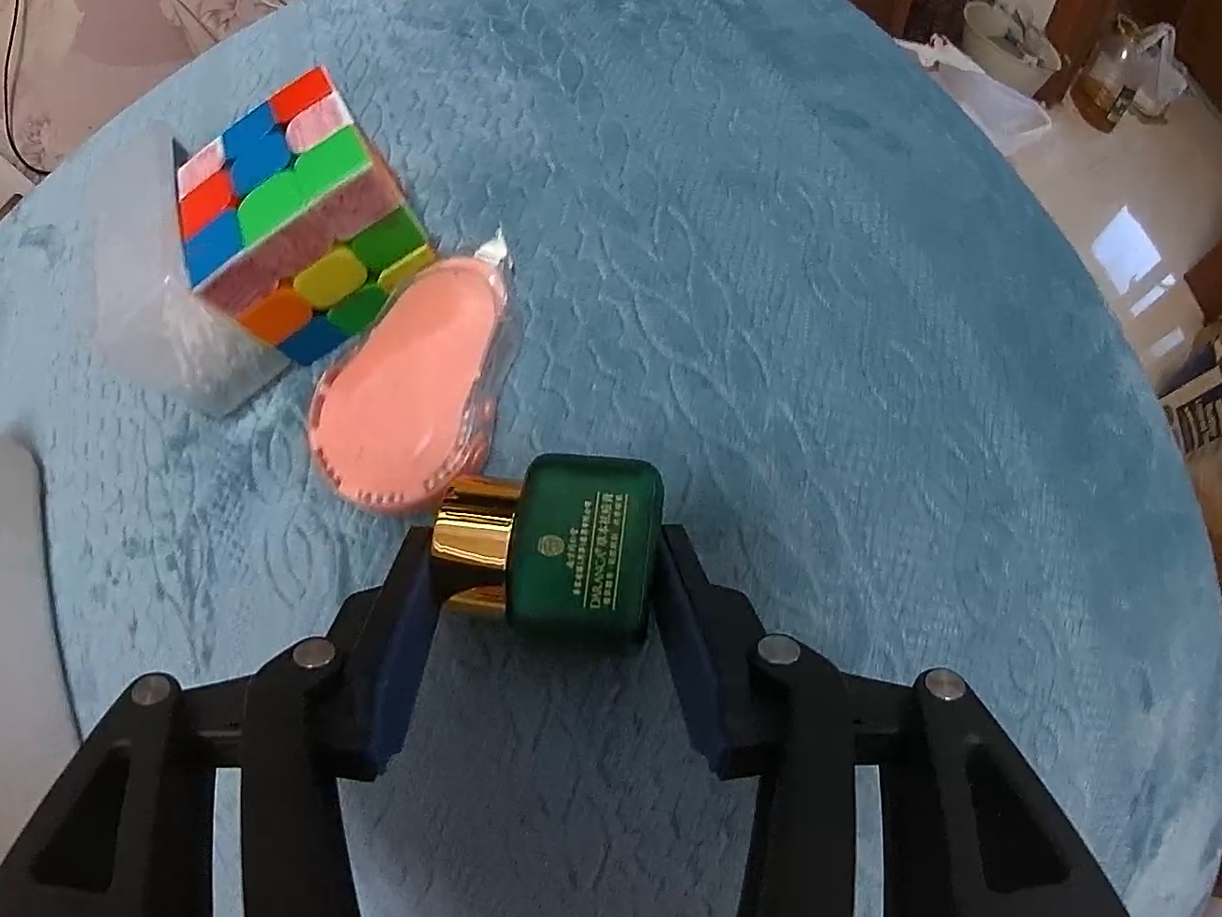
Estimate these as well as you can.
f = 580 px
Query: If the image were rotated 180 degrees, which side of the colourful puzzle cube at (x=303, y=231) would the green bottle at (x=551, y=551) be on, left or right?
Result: left
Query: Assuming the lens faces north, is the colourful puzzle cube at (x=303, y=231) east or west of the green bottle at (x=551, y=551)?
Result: west
